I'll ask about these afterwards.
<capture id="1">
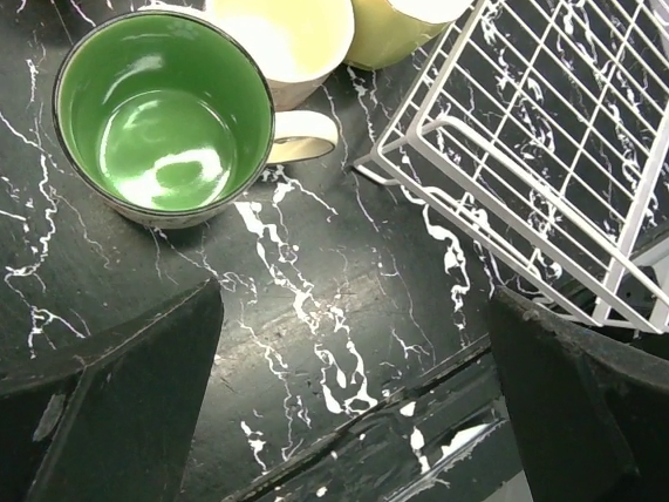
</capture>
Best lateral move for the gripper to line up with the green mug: left.
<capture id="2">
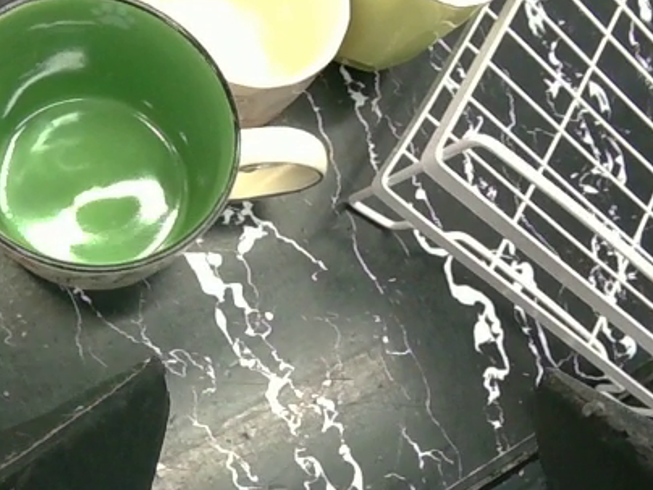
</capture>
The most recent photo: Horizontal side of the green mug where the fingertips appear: right
